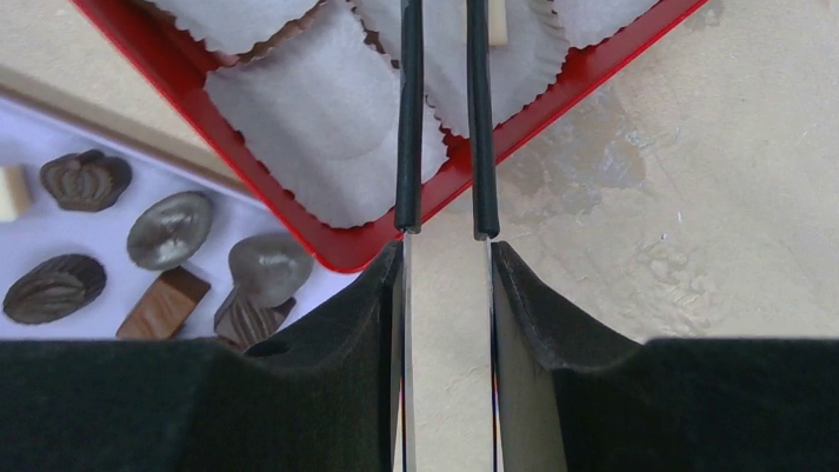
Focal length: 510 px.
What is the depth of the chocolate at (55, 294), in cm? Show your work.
Physical size ~ 2.3 cm
Opposite edges: (41, 264), (66, 315)
Apparent size = sqrt((66 - 41)**2 + (315 - 264)**2) = 57 px
Distance = focal length * physical size / apparent size = 510 * 2.3 / 57 = 20.6 cm
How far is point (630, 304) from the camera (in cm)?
27.3
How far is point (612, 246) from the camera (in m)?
0.262
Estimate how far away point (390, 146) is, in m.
0.223
